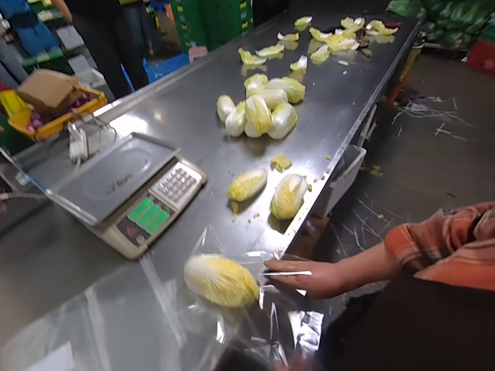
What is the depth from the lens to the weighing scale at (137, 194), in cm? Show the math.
Opposite edges: (172, 144), (92, 232)
Physical span across the line of sight ≈ 38.2 cm
Span in pixels = √((172 - 92)² + (232 - 144)²) = 119 px
Focal length ≈ 220 px
Depth = focal length · physical span / span in pixels = 220 · 38.2 / 119 = 70.6 cm
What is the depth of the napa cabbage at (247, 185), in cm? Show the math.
Opposite edges: (229, 199), (265, 170)
Physical span across the line of sight ≈ 14.7 cm
Span in pixels = √((265 - 229)² + (199 - 170)²) = 46 px
Depth = focal length · physical span / span in pixels = 220 · 14.7 / 46 = 70.3 cm
